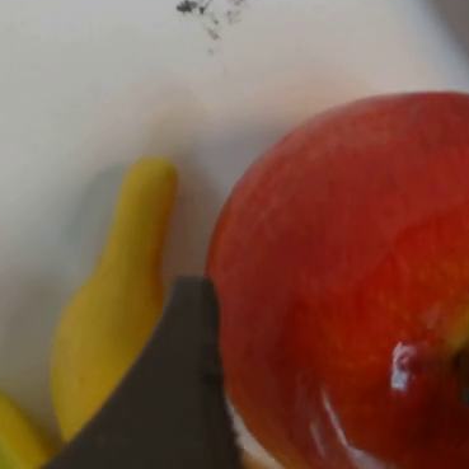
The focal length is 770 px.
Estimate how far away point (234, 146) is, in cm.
19.4
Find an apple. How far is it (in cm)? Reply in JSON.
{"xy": [389, 252], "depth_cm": 11.0}
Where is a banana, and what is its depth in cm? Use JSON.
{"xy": [104, 328], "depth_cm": 18.0}
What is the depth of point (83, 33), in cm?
19.0
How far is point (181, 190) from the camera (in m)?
0.197
